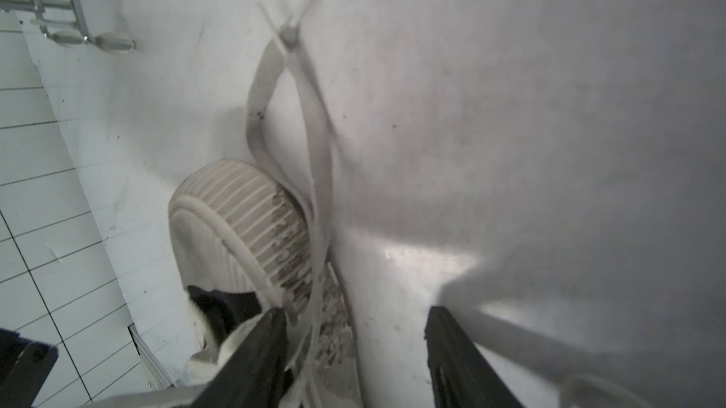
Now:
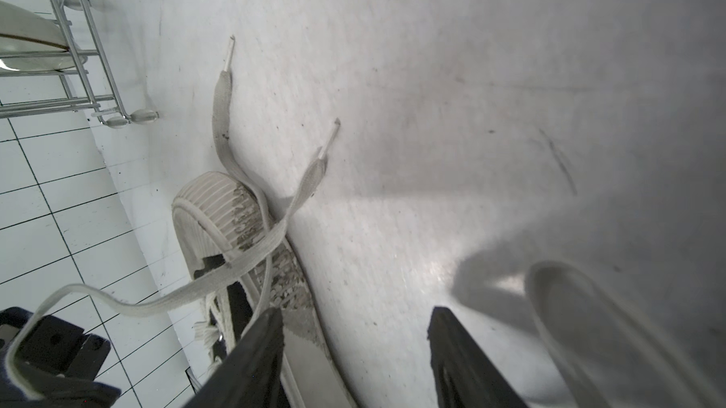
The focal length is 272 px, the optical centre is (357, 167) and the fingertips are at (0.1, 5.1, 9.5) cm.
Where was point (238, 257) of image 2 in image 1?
[283, 302]
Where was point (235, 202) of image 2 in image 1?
[276, 216]
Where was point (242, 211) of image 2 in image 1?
[285, 231]
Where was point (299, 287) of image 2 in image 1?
[344, 333]
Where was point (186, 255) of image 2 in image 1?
[183, 264]
